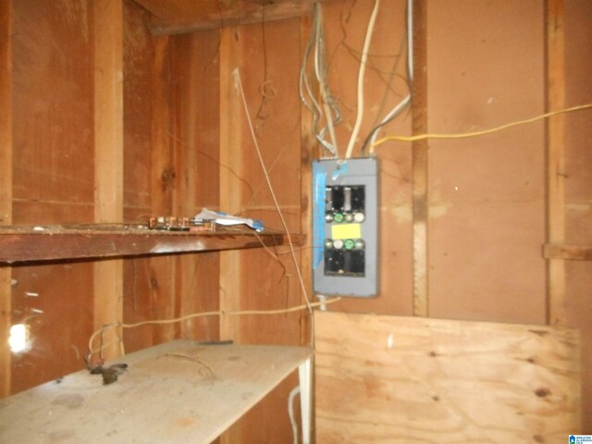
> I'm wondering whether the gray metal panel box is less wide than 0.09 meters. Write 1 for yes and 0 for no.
0
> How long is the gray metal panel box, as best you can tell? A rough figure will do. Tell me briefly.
Around 0.4 meters long.
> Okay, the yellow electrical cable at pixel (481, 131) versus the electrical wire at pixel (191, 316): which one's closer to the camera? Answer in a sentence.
The yellow electrical cable is the nearer one.
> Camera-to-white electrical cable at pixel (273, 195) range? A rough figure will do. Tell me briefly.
1.3 meters, roughly.
